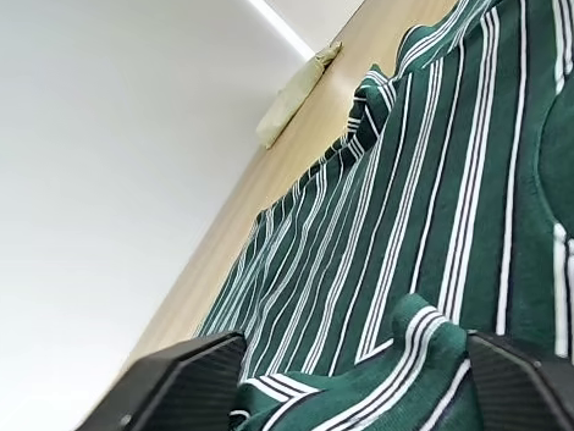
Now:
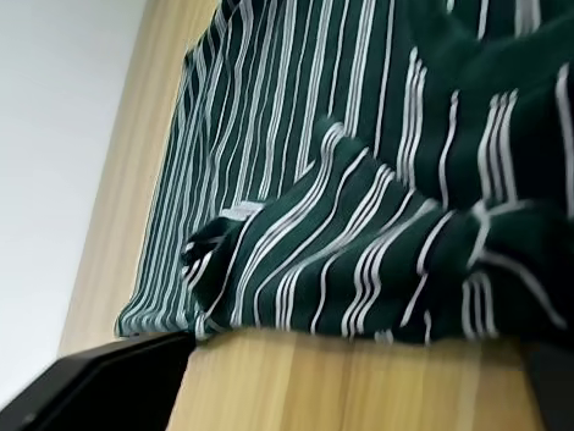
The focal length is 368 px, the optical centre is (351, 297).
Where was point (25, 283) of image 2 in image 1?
[35, 375]
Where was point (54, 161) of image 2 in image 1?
[113, 254]
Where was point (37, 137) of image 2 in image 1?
[104, 229]
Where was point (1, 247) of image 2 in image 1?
[26, 332]
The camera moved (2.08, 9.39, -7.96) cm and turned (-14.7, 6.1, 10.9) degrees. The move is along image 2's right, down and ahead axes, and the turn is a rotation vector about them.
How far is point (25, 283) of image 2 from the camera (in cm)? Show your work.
In image 1: (35, 375)
Lens distortion: small
With the camera's turn undone = (35, 375) rotated by (14.7, -6.1, -10.9) degrees = (-10, 348)
Parallax in y = 348 - 283 = 65 px
Pixels from centre = 348 - 297 = 51 px
Depth = (focal length * move down - pixels from centre * move ahead) / parallax = (368 * 9.39 - 51 * (-7.96)) / 65 = (3455.52 - (-405.96)) / 65 = 3861.48 / 65 = 59.4 cm
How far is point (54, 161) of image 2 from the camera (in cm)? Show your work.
In image 1: (113, 254)
Lens distortion: small
With the camera's turn undone = (113, 254) rotated by (14.7, -6.1, -10.9) degrees = (24, 204)
Parallax in y = 204 - 161 = 43 px
Pixels from centre = 204 - 297 = -93 px
Depth = (focal length * move down - pixels from centre * move ahead) / parallax = (368 * 9.39 - (-93) * (-7.96)) / 43 = (3455.52 - 740.28) / 43 = 2715.24 / 43 = 63.1 cm
